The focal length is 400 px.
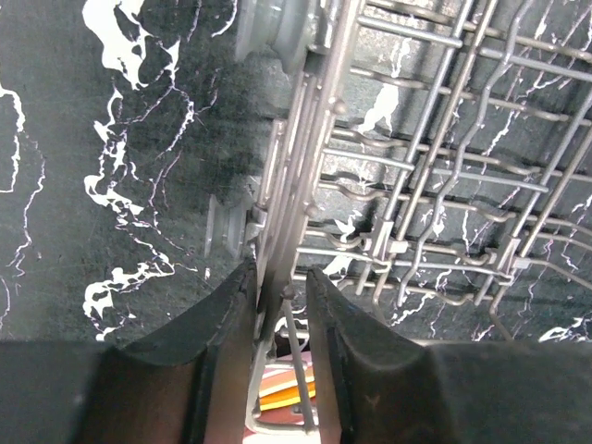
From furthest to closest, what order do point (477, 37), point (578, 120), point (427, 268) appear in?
point (427, 268) → point (578, 120) → point (477, 37)

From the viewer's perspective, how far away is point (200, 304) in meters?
0.101

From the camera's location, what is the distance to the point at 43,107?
17.8 cm

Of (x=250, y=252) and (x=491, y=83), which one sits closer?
(x=491, y=83)

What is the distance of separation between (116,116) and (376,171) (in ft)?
0.436

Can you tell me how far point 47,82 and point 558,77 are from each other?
0.245 meters

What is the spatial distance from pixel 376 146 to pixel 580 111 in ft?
0.348

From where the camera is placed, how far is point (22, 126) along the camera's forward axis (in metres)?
0.181

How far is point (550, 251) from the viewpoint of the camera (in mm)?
261

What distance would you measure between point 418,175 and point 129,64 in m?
0.155

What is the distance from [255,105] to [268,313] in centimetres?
10.3

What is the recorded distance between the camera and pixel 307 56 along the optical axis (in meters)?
0.119

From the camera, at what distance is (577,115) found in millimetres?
209

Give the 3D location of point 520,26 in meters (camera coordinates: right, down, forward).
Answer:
(0.106, -0.092, 0.190)

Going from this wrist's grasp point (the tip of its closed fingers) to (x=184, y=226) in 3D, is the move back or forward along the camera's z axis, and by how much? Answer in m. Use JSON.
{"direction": "forward", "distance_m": 0.068}

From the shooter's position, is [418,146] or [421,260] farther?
[421,260]

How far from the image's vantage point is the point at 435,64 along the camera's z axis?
0.632 ft

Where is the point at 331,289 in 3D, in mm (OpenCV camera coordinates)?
(10, 19, 116)

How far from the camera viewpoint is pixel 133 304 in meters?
0.238

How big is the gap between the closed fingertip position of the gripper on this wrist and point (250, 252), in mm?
84

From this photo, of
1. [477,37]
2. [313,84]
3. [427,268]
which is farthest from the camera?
[427,268]

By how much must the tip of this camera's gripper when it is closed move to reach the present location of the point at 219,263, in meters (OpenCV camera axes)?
(-0.038, 0.005, 0.083)

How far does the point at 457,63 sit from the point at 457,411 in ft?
0.648

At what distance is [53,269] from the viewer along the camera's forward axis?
219mm

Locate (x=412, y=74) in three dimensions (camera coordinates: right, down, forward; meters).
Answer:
(0.056, -0.071, 0.193)

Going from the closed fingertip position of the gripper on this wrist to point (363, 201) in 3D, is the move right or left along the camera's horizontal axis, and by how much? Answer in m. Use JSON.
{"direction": "right", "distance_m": 0.042}
